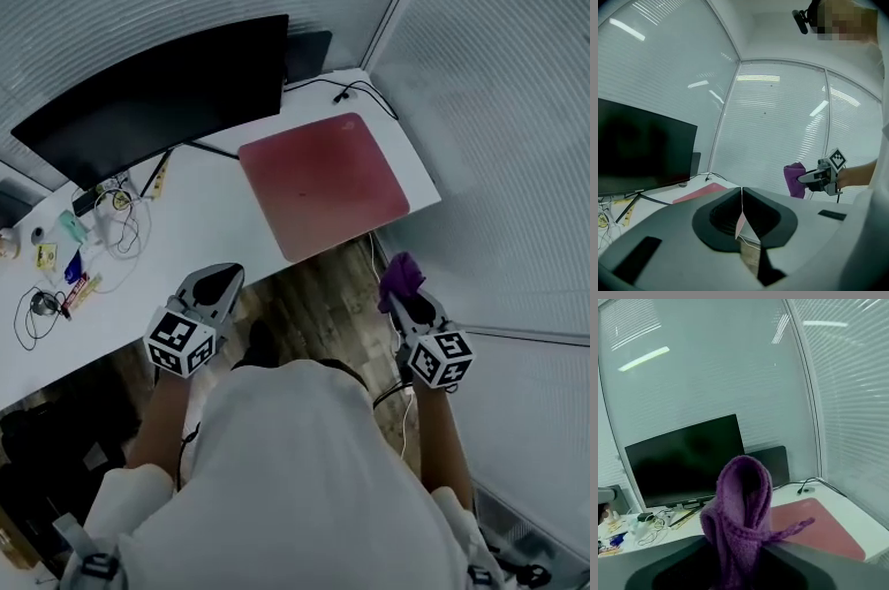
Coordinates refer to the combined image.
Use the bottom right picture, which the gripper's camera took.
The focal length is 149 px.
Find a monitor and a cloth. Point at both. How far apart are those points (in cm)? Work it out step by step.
Monitor: pixel (684, 459), depth ≈ 68.7 cm
Cloth: pixel (739, 511), depth ≈ 8.9 cm
Gap in the image plane ≈ 24.4 cm
Depth gap = 68.7 - 8.9 = 59.8 cm
Distance = √(gap in the image plane² + depth gap²) = √(24.4² + 59.8²) = 64.6 cm
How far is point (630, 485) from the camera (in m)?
0.917
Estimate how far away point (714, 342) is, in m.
0.687
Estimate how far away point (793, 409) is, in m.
0.788
